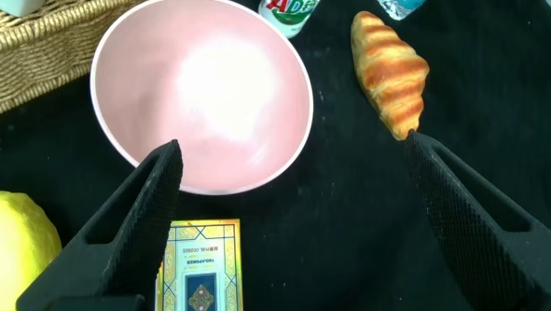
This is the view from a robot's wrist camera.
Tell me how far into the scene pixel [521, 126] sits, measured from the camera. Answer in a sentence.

In camera coordinates, pixel [521, 126] has a depth of 42.8 centimeters.

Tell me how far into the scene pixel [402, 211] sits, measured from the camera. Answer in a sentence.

In camera coordinates, pixel [402, 211] has a depth of 31.2 centimeters.

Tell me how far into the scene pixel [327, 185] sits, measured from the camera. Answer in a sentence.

In camera coordinates, pixel [327, 185] has a depth of 29.1 centimeters.

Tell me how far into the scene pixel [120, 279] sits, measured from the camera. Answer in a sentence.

In camera coordinates, pixel [120, 279] has a depth of 7.0 centimeters.

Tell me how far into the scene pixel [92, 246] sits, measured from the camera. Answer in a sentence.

In camera coordinates, pixel [92, 246] has a depth of 7.1 centimeters.

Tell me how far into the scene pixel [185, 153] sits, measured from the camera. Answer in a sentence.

In camera coordinates, pixel [185, 153] has a depth of 24.4 centimeters.

